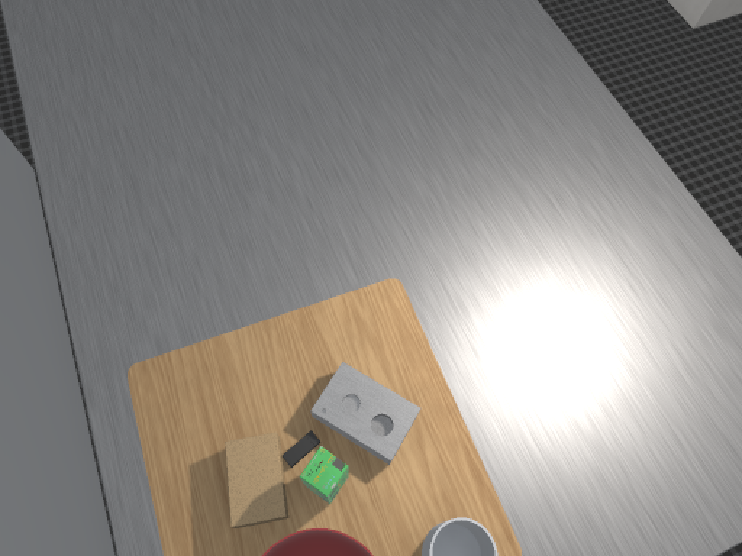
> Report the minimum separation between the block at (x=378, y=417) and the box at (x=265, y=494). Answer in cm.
Roughly 5 centimetres.
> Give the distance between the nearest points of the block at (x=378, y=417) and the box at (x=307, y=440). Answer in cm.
Roughly 2 centimetres.
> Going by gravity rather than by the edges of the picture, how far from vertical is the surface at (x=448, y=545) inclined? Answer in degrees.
Roughly 90°.
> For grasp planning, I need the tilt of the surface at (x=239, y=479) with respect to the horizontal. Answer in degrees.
Roughly 0°.
